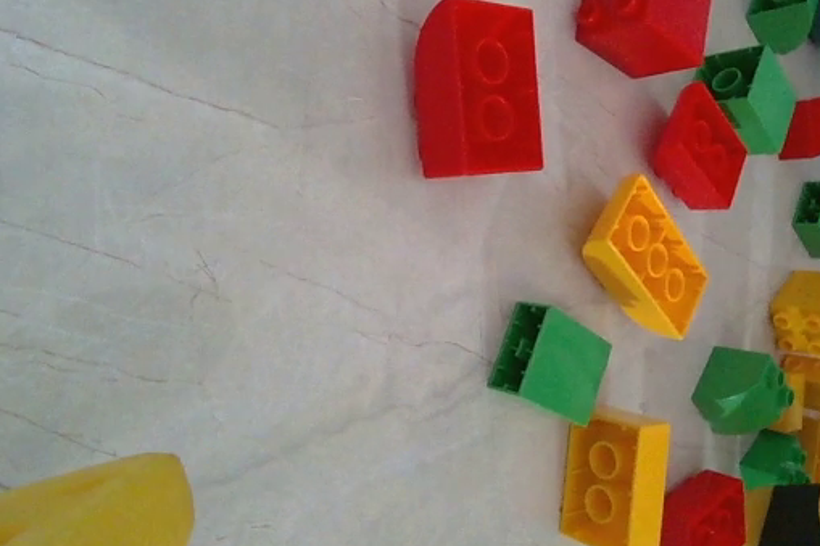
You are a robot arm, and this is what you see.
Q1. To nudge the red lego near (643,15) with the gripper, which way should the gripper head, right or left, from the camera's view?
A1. right

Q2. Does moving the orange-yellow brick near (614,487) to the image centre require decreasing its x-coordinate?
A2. yes

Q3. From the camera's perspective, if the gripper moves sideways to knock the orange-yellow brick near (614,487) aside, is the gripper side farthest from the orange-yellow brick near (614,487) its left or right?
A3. left

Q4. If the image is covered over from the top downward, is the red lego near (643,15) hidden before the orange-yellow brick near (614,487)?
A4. yes

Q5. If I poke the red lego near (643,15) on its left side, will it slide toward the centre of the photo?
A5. no

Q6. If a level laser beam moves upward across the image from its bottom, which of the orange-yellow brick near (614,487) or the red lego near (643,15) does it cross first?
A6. the orange-yellow brick

